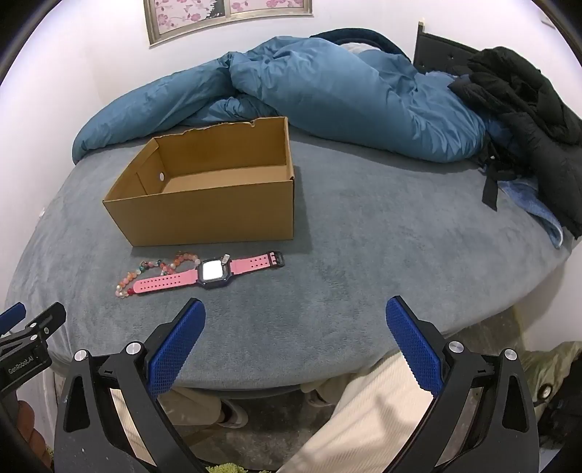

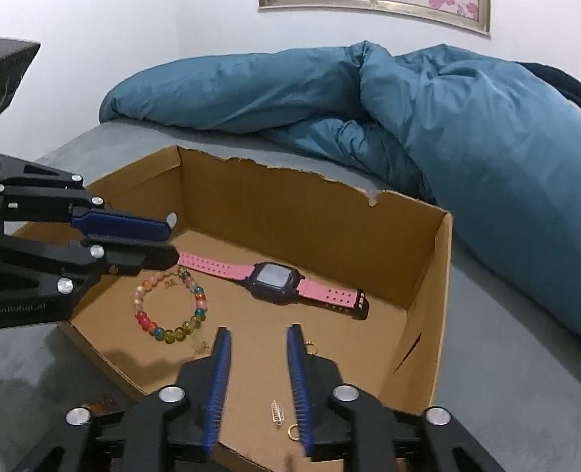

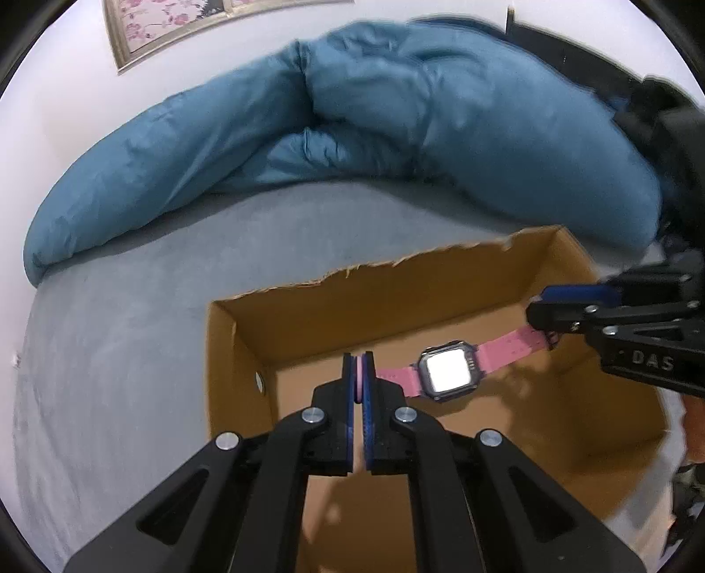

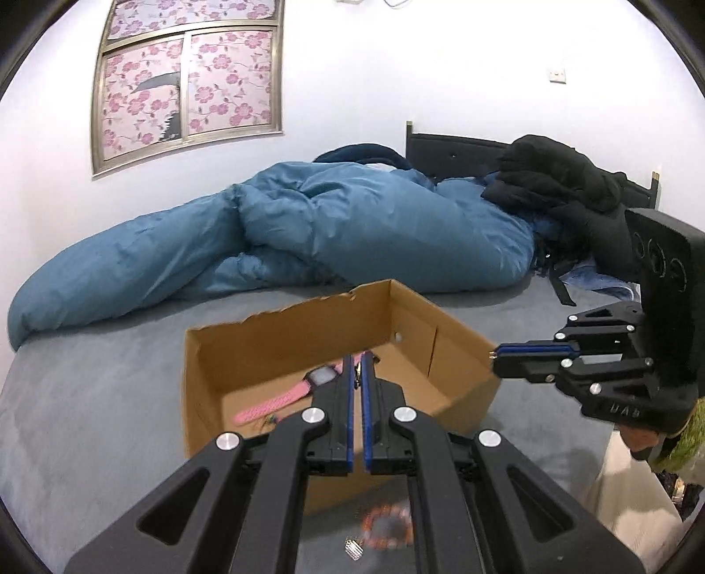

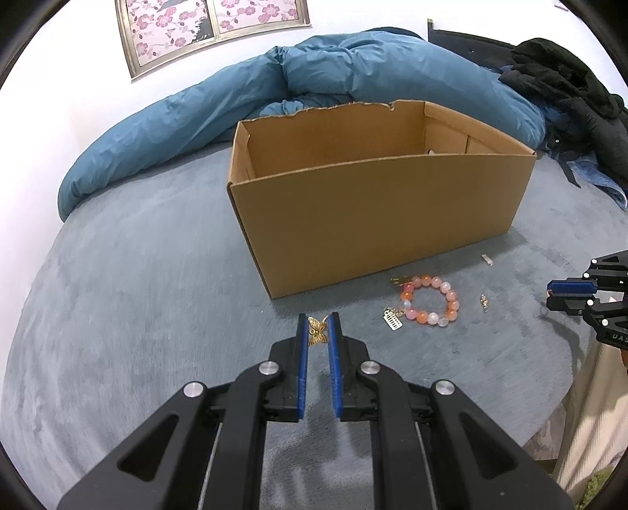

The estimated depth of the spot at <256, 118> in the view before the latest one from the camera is 152.4cm.
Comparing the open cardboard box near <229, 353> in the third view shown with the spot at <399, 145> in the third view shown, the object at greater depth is the spot at <399, 145> in the third view shown.
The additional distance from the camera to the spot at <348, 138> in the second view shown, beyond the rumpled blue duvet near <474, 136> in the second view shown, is 26.9cm.
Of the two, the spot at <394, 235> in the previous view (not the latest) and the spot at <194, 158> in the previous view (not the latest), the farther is the spot at <194, 158> in the previous view (not the latest).
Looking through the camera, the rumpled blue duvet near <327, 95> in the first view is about 41.6cm away.
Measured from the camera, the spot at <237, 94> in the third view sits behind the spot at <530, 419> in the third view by 11.4cm.
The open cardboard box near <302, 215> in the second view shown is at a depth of 29.1cm.
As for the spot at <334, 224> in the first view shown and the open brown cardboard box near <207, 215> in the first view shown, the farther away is the spot at <334, 224> in the first view shown.
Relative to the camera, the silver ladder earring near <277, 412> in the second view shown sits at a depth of 19.3cm.
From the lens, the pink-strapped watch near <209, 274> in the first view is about 28.9cm away.
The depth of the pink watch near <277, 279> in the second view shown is 28.6cm.
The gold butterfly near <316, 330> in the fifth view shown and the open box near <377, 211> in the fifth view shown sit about 9.6cm from each other.
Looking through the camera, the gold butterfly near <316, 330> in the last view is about 11.7cm away.
